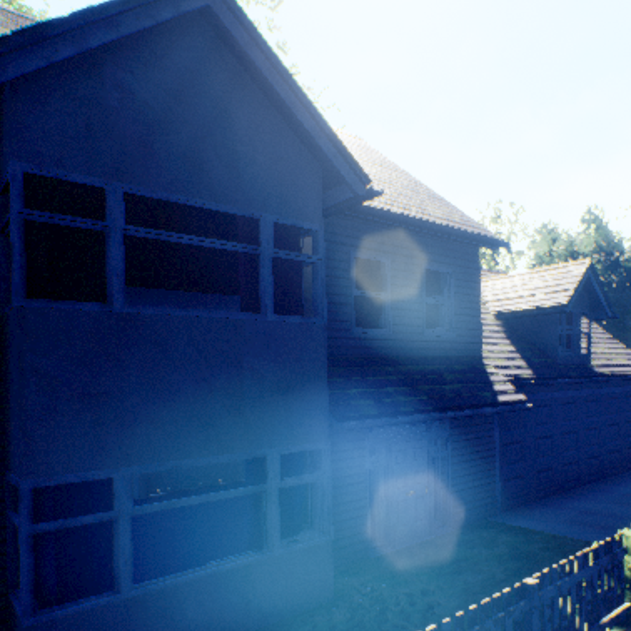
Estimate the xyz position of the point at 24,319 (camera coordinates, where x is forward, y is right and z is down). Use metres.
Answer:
(6.52, -3.13, 0.10)

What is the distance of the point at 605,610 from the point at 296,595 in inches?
176

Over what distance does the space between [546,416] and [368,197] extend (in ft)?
29.9

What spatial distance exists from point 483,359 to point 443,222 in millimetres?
3432

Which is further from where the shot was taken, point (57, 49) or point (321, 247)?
point (321, 247)

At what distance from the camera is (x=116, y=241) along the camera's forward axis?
7163 mm

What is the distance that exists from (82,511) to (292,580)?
310cm

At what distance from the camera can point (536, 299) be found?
15.7 meters

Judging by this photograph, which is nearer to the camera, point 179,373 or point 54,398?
point 54,398

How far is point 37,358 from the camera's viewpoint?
6.53 meters

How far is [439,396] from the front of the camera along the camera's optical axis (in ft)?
33.8

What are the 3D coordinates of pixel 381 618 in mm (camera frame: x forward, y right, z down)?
(7424, 976, 4502)

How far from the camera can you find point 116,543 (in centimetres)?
671

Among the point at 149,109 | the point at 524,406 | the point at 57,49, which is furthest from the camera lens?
the point at 524,406

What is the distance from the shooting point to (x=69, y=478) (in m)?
6.51

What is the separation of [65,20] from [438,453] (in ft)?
31.3

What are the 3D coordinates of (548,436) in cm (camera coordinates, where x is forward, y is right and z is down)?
(1420, 669, 347)

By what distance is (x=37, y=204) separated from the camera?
23.1ft

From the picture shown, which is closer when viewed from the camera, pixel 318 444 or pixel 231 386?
pixel 231 386

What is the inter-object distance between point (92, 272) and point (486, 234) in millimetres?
9143

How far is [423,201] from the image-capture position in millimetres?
13437

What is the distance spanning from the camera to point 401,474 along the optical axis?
10896 mm

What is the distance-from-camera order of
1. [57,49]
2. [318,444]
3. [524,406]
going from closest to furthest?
1. [57,49]
2. [318,444]
3. [524,406]
